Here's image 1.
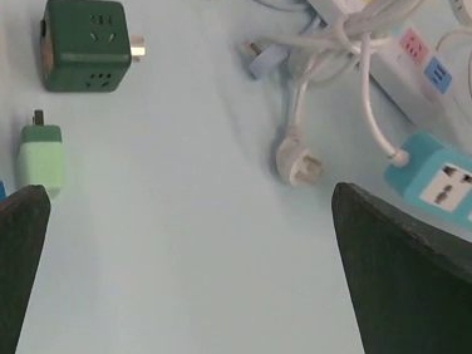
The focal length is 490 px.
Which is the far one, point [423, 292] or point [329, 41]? point [329, 41]
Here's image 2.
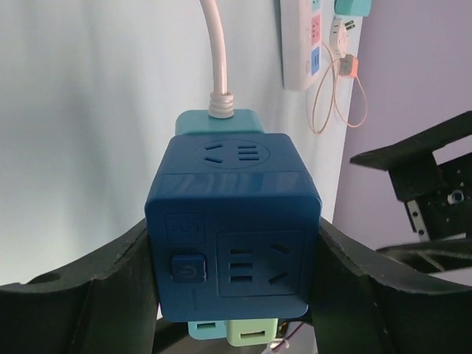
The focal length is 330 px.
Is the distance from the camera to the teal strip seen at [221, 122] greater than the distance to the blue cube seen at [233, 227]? yep
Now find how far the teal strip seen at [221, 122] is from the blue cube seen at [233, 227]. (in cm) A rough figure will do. 7 cm
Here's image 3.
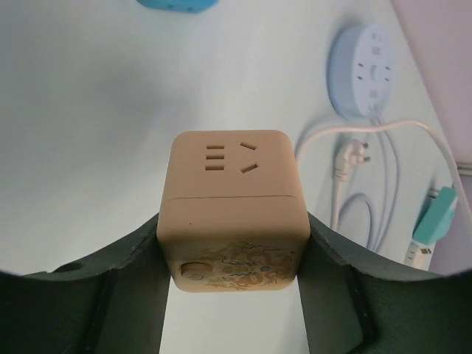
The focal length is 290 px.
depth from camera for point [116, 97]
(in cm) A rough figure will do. 17 cm
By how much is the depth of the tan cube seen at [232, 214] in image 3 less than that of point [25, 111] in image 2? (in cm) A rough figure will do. 8 cm
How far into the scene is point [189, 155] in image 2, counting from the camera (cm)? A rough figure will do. 13 cm
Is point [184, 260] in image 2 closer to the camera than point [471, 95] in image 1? yep
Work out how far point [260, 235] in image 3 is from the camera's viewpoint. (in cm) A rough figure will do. 10 cm
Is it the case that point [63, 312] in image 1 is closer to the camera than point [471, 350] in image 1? nope
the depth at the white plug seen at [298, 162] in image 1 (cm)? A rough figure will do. 43 cm
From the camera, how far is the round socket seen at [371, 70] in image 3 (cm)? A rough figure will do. 31 cm
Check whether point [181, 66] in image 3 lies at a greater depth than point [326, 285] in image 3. yep
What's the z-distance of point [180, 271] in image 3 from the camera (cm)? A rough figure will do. 11 cm
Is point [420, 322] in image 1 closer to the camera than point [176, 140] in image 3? yep
